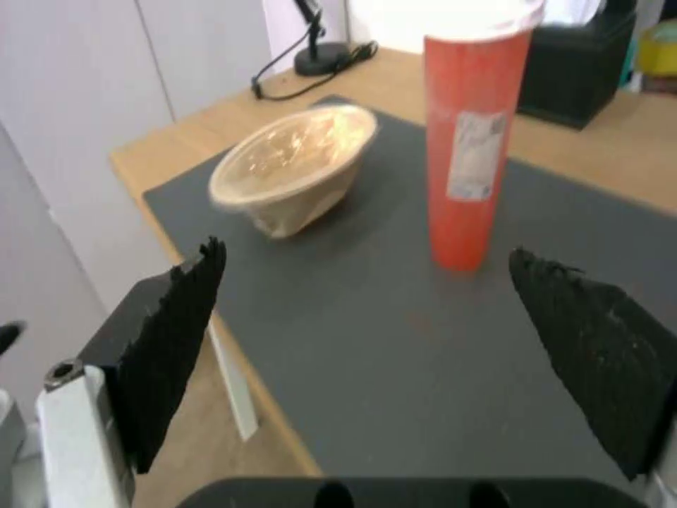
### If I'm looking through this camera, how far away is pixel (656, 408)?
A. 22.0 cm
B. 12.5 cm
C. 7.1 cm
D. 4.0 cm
C. 7.1 cm

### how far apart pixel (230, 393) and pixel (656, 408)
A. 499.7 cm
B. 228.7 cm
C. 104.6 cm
C. 104.6 cm

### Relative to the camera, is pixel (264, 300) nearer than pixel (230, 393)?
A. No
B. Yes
B. Yes

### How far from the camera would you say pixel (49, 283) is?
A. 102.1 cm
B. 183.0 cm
A. 102.1 cm

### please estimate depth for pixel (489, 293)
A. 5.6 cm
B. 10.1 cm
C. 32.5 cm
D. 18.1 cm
C. 32.5 cm

